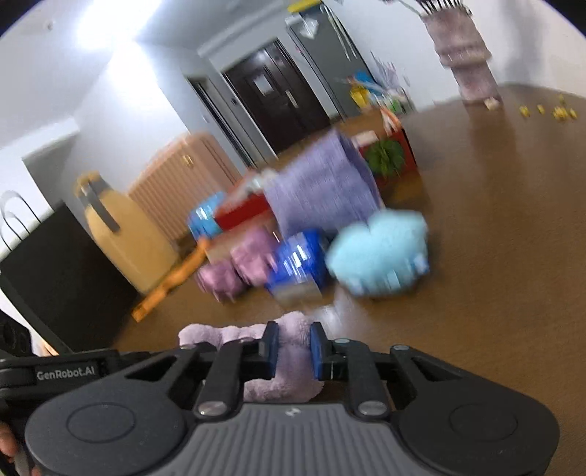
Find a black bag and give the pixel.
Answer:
(55, 282)

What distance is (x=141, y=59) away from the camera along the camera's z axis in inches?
79.34

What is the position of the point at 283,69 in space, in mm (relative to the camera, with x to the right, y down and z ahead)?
(-179, -3313, 3761)

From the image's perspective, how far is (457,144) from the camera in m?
0.33

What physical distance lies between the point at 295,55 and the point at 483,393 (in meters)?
5.01

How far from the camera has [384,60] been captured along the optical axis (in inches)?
64.31

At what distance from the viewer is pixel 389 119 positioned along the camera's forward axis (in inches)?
15.07

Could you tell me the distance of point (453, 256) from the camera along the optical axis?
19.3cm

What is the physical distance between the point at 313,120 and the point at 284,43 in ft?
5.02

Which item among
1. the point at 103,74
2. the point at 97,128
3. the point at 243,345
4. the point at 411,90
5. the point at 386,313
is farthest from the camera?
the point at 97,128

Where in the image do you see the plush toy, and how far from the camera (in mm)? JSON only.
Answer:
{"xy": [381, 253], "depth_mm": 196}

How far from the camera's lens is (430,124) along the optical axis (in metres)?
0.45

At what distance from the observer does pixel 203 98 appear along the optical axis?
312.1cm

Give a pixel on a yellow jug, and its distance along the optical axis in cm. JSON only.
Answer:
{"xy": [125, 234], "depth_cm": 51.0}

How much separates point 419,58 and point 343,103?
172.1 centimetres

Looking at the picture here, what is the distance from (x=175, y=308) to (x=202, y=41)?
15.472ft

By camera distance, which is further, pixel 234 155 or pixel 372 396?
pixel 234 155

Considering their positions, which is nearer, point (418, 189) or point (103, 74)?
point (418, 189)

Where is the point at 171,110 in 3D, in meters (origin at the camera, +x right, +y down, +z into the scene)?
(-1.313, -1.649, 2.352)

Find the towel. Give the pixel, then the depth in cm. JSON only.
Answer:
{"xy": [293, 352], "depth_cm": 12.8}

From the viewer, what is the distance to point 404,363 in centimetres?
7.7
